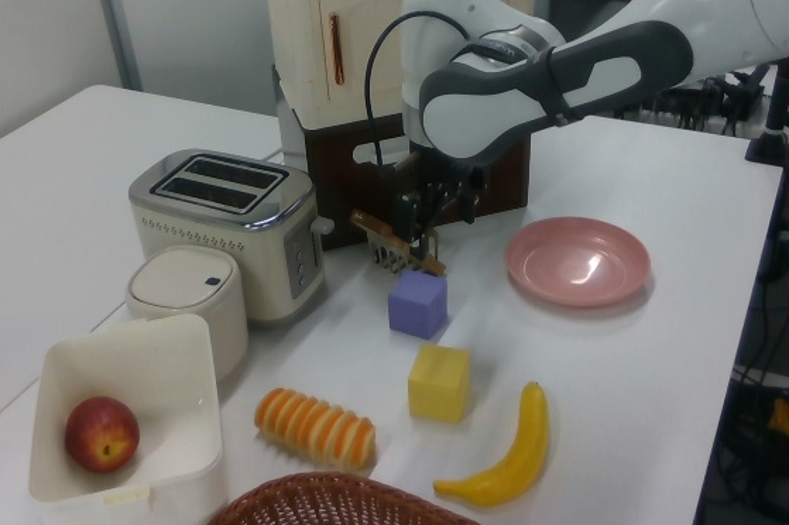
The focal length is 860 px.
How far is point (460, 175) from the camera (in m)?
0.973
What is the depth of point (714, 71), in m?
0.676
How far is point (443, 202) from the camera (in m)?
1.004
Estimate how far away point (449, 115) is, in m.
0.778
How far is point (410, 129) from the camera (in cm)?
94.7
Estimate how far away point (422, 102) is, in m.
0.807
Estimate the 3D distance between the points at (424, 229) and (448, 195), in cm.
4.9
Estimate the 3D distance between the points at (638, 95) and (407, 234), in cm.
37.1
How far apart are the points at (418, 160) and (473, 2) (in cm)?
20.6
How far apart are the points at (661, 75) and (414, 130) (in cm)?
31.9
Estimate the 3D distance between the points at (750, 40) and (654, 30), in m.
0.069
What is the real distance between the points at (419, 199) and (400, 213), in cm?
2.8
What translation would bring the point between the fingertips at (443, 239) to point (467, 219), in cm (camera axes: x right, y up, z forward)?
3.3, 2.4, 1.7
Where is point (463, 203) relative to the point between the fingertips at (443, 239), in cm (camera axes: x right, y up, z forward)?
2.6, 4.4, 0.8
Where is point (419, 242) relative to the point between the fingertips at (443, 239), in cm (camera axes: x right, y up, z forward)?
-3.5, -0.1, -4.9
